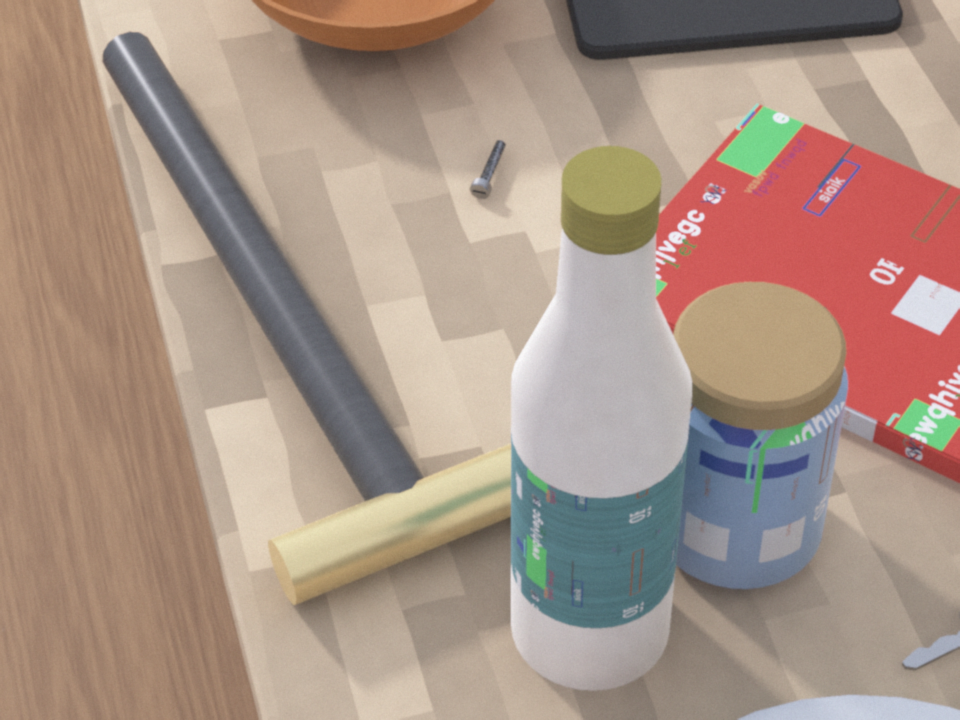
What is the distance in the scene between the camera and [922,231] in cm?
94.4

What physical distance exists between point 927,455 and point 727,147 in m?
0.188

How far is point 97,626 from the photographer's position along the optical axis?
167.9 cm

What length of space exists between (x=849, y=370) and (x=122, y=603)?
929 mm

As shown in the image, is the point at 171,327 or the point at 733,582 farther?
the point at 171,327

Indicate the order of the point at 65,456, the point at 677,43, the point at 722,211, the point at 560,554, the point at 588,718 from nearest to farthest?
the point at 560,554, the point at 588,718, the point at 722,211, the point at 677,43, the point at 65,456

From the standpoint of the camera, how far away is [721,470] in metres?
0.778

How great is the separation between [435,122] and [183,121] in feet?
0.388

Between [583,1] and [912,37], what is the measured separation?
0.525ft

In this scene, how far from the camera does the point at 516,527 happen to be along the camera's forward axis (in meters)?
0.762

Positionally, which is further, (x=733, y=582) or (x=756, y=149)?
(x=756, y=149)

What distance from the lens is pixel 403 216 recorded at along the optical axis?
0.972 m

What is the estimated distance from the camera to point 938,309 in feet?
2.997

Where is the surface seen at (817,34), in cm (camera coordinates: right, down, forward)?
(16.2, -15.6, 104.4)

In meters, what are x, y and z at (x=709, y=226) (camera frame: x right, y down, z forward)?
(0.100, -0.058, 0.948)

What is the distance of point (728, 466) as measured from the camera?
77.4 centimetres

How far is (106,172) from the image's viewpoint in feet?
6.627
